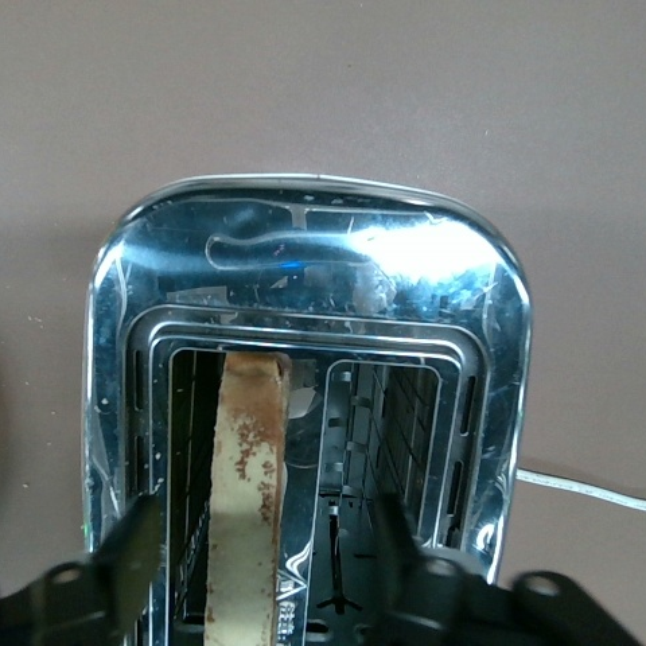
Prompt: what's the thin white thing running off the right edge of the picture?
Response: a white cord

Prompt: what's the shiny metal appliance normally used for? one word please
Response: toasting

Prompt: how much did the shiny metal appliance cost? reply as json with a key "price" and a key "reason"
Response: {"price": null, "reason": "can't tell the price from a photo"}

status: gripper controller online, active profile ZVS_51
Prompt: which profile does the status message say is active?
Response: the active profile is ZVS_51.

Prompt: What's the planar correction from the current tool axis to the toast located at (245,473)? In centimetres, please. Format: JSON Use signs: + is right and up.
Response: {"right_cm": -0.4, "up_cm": 2.3}

